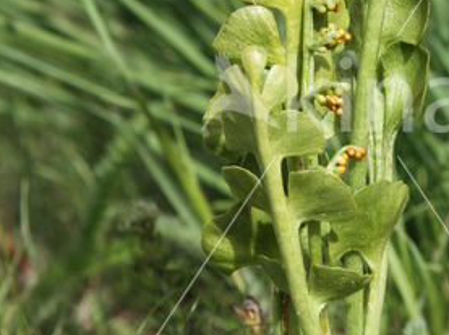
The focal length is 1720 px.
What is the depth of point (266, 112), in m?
0.220
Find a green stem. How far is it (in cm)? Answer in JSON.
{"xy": [360, 131], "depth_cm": 23.1}
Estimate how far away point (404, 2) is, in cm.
23.5
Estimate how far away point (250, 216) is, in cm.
23.2
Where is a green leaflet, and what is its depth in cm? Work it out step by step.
Location: (402, 83)
Endpoints: (393, 136), (407, 46)
Apparent size = √((407 - 393)² + (136 - 46)²) = 91 px
Physical size ≈ 1.3 cm
Depth = focal length × physical size / apparent size = 1720 × 1.3 / 91 = 24.6 cm
